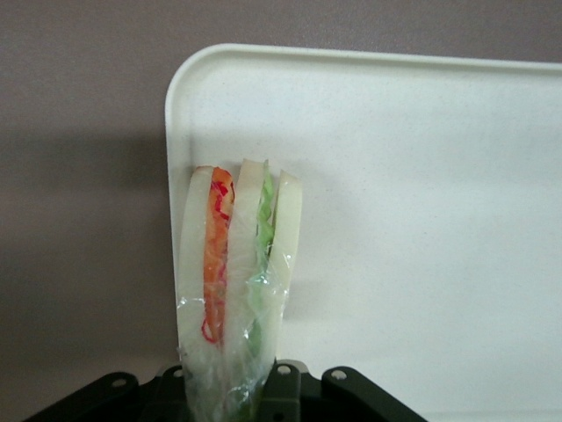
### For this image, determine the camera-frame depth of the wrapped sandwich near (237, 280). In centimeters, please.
13.0

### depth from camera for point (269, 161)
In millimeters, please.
198

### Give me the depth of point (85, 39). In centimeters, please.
17.5

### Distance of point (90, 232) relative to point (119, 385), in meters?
0.119

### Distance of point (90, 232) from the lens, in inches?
7.9

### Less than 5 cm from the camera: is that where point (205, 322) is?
No.

